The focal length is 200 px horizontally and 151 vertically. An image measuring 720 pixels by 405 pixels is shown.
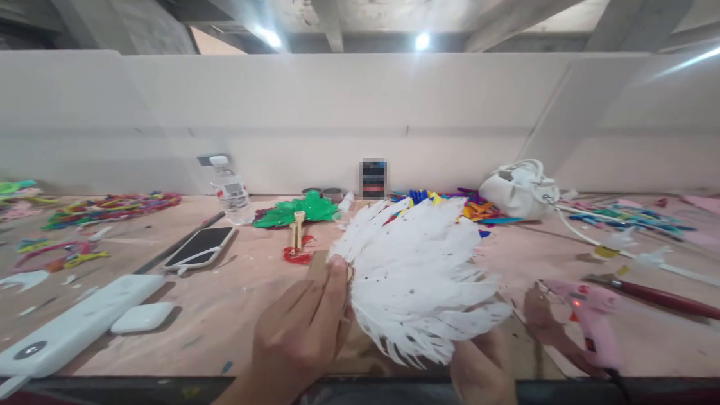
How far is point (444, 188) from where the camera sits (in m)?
0.728

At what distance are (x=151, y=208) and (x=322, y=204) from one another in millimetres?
508

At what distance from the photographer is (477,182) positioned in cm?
75.0

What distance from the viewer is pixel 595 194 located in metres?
0.742

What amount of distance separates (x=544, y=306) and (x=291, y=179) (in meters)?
0.770

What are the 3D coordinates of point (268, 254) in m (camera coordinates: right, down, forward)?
(-0.192, 0.143, 0.435)

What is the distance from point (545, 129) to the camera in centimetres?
57.9

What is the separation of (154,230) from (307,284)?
0.582m

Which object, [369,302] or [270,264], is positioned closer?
[369,302]

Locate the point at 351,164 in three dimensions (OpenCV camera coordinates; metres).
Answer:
(-0.035, -0.202, 0.817)

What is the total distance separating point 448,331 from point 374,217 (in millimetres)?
143

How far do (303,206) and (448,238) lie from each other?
485mm

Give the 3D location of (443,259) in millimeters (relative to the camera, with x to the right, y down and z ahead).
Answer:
(62, 56, 153)

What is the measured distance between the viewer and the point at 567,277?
1.200 feet

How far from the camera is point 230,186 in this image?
0.479 m

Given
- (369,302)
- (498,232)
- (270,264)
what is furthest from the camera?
(498,232)

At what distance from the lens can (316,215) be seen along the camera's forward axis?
1.802ft

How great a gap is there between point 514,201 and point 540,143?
0.904 ft

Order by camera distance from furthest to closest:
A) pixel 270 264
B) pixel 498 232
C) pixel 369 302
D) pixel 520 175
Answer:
1. pixel 520 175
2. pixel 498 232
3. pixel 270 264
4. pixel 369 302

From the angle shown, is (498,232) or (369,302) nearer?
(369,302)

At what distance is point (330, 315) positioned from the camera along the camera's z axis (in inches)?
6.72

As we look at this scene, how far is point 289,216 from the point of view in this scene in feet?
1.799

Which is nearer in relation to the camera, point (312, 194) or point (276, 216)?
point (276, 216)
